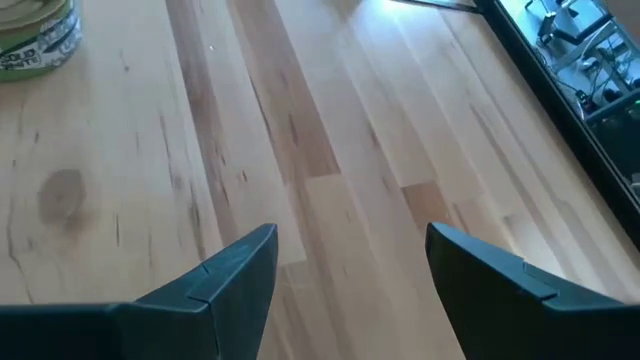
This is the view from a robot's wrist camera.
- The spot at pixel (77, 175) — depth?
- Approximately 156 millimetres
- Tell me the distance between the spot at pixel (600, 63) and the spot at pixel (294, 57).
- Approximately 3424 millimetres
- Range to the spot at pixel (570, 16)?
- Approximately 3181 millimetres
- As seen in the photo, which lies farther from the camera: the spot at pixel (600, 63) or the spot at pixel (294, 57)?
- The spot at pixel (600, 63)
